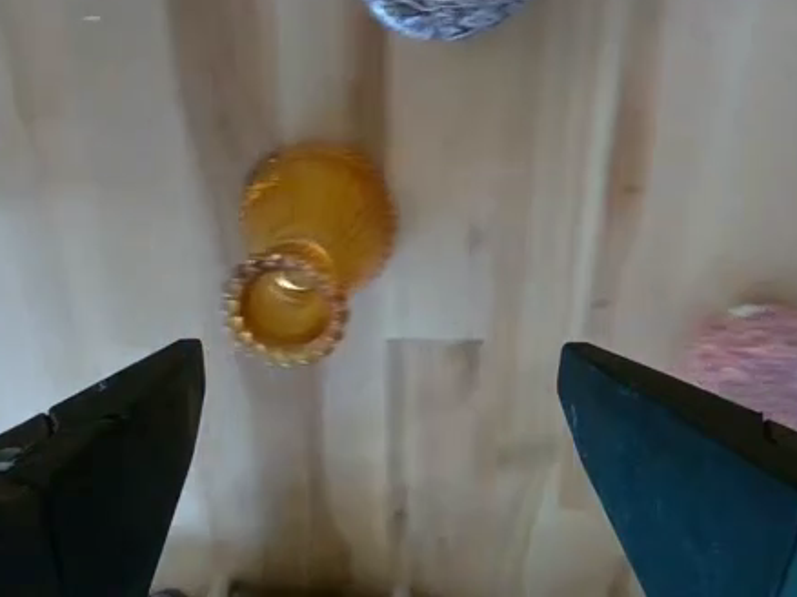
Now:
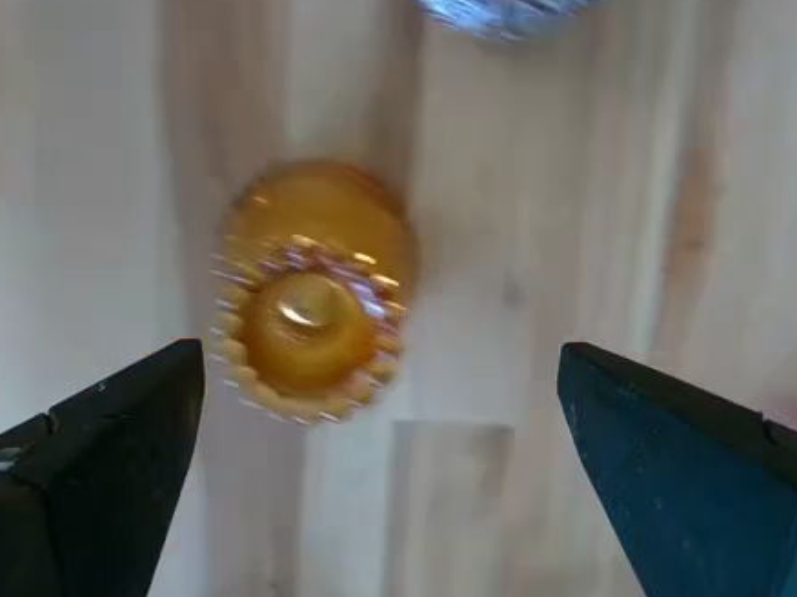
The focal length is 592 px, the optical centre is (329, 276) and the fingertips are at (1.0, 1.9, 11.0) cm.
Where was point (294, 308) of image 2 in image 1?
[284, 279]
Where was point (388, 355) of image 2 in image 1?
[337, 321]
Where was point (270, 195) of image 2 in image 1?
[275, 176]
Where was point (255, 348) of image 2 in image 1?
[251, 320]
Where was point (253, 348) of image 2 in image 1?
[250, 320]
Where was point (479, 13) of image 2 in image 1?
[417, 34]
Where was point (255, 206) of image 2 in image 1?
[266, 185]
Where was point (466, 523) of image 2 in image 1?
[449, 412]
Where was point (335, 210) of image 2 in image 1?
[321, 188]
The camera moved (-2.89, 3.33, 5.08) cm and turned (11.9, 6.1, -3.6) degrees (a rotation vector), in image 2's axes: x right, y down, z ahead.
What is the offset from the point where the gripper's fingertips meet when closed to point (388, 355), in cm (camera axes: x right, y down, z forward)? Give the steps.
Match in image 1: (337, 321)
Lens distortion: small
With the camera's turn undone = (337, 321) rotated by (-11.9, -6.1, 3.6) degrees = (266, 447)
Disparity in x = 266 − 388 = -122 px
Pixels from centre = 266 − 329 = -63 px
Depth = (focal length × move right − pixels from centre × move ahead) / disparity = (592 × (-2.89) − (-63) × 5.08) / (-122) = (-1710.88 − (-320.04)) / (-122) = -1390.84 / (-122) = 11.4 cm
Right of the camera = (x − centre x) × depth / focal length = (388 − 329) × 11.4 / 592 = 1.1 cm
Down from the camera = (y − centre y) × depth / focal length = (355 − 276) × 11.4 / 592 = 1.5 cm
From the fingertips = (right, down, depth) − fingertips = (1.1, 1.5, 11.4) − (1.0, 1.9, 11.0) = (0.1, -0.4, 0.4) cm
Between the fingers? maybe
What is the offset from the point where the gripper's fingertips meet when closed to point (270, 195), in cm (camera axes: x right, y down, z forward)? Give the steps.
Match in image 1: (275, 176)
Lens distortion: small
With the camera's turn undone = (275, 176) rotated by (-11.9, -6.1, 3.6) degrees = (214, 294)
Disparity in y = 294 − 195 = 99 px
Pixels from centre = 294 − 276 = 18 px
Depth = (focal length × move down − pixels from centre × move ahead) / disparity = (592 × 3.33 − 18 × 5.08) / 99 = (1971.36 − 91.44) / 99 = 1879.92 / 99 = 19.0 cm
Right of the camera = (x − centre x) × depth / focal length = (270 − 329) × 19.0 / 592 = -1.9 cm
Down from the camera = (y − centre y) × depth / focal length = (195 − 276) × 19.0 / 592 = -2.6 cm
From the fingertips = (right, down, depth) − fingertips = (-1.9, -2.6, 19.0) − (1.0, 1.9, 11.0) = (-2.9, -4.5, 8.0) cm
Between the fingers? no
